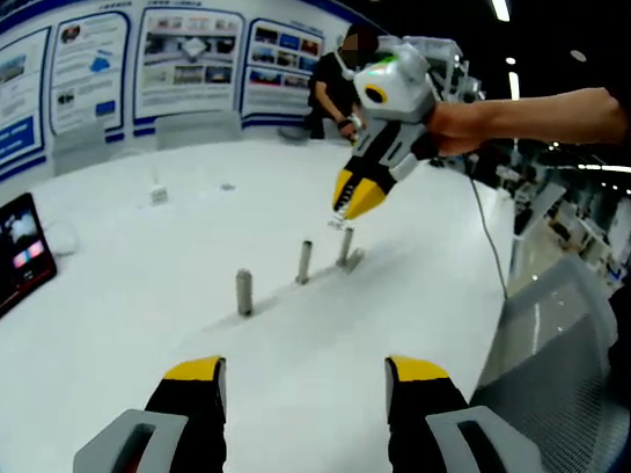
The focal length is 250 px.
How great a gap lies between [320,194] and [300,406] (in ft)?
1.607

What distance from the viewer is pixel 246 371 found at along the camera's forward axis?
0.191 metres

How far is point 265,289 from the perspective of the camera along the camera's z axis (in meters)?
0.289

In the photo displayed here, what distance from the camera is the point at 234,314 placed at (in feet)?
0.806

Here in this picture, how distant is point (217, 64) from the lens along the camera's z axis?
165.5cm

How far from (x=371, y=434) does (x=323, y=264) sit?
23.5 cm

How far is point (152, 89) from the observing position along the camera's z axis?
4.576 feet

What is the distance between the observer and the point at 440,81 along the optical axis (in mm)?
2846

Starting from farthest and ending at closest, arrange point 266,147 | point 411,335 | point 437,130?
point 266,147
point 411,335
point 437,130

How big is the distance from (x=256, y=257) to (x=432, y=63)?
8.887ft

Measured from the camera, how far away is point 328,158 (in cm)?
97.6

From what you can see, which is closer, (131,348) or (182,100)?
(131,348)

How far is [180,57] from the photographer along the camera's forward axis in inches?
55.02

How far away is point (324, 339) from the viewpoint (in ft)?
0.785

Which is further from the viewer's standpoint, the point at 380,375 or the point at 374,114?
the point at 374,114

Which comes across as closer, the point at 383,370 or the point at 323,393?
the point at 323,393

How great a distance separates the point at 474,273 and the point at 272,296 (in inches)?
14.61

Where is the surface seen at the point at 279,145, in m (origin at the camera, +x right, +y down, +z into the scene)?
(-0.164, -0.427, 1.089)

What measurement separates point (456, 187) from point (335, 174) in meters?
0.669

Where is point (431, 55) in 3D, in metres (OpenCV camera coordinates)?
(1.149, -1.759, 1.706)

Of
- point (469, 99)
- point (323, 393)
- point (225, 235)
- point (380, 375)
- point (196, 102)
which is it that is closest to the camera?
point (323, 393)

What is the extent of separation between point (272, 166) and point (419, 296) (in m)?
0.608

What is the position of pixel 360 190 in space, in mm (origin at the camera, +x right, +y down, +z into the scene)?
(47, -47, 247)
